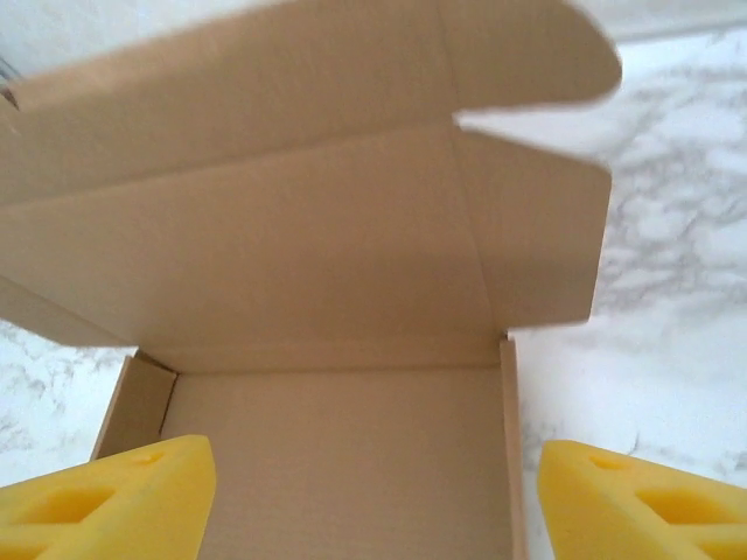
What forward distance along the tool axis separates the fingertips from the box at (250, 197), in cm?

10.4 centimeters

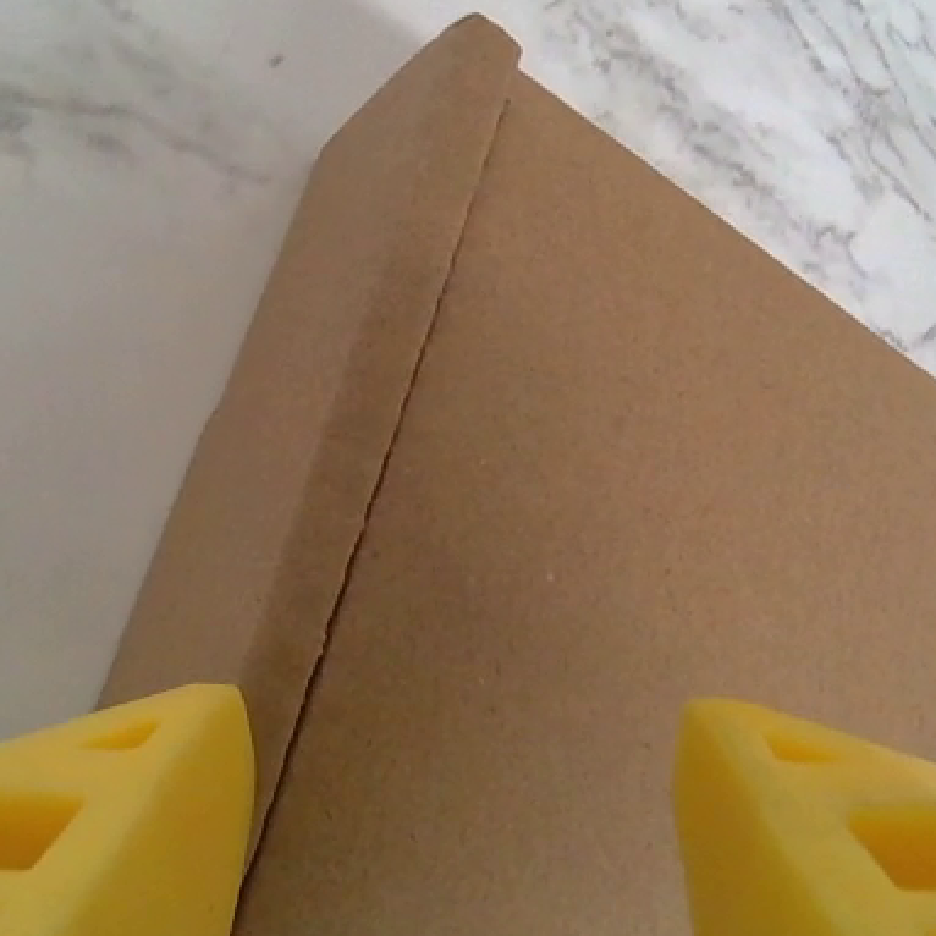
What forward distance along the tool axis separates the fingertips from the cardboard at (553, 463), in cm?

3.5 centimeters

